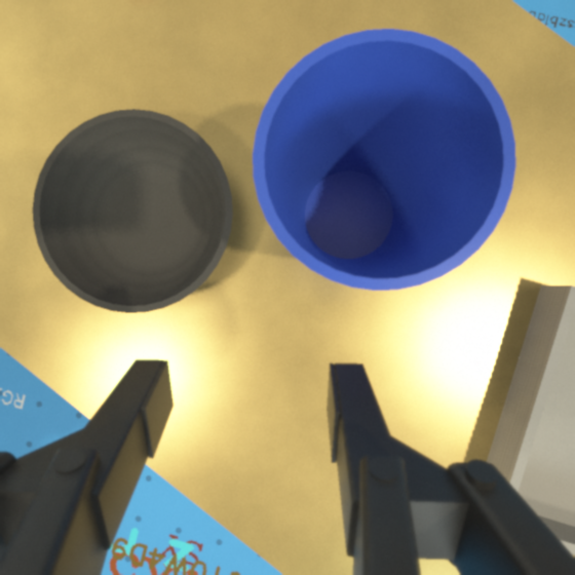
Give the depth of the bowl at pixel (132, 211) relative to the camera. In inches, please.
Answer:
8.0
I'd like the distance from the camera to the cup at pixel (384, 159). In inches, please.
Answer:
6.9
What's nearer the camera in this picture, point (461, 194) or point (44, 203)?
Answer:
point (461, 194)
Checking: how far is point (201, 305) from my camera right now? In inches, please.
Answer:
8.1
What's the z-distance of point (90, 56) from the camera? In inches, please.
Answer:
8.2
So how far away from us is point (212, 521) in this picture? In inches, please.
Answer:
8.2
